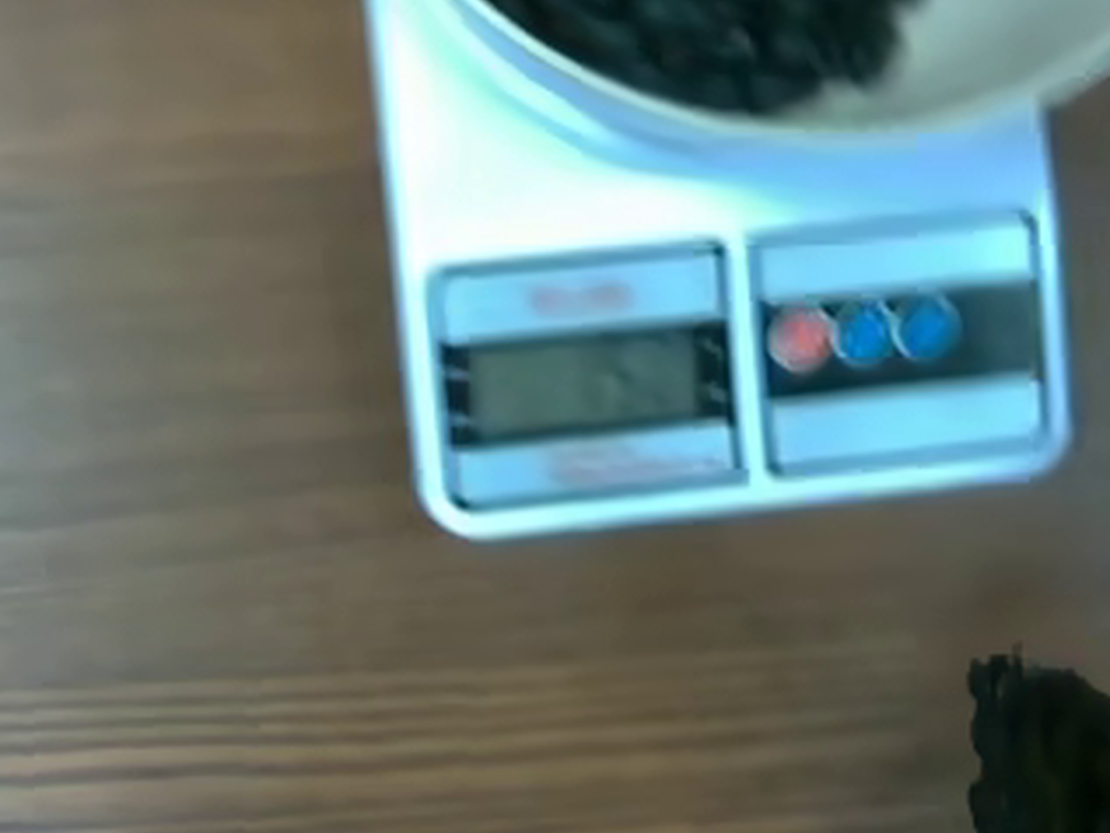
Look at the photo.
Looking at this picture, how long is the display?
about 5.2 cm
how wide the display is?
about 2.0 cm
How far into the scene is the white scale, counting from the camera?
about 26.0 cm
